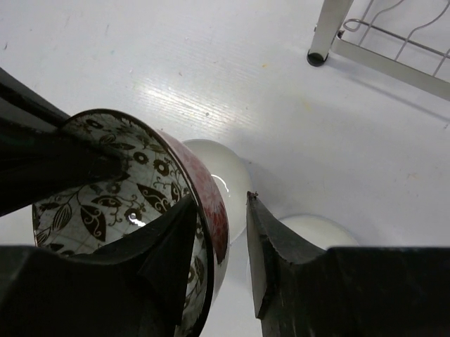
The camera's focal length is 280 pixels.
Query: Which way must you shift to be aligned with the patterned bowl @ (85, 217): left or right?
Result: left
Query: How far is the rack leg in front of your fingers, counting only the gripper's forward direction? No need to be exact.
Result: approximately 6 inches
Query: Would the gripper have to move left or right to meet the white bowl @ (208, 154)?
Result: left
Query: Should the jaws be shifted right to match up with the rack leg?
Result: yes
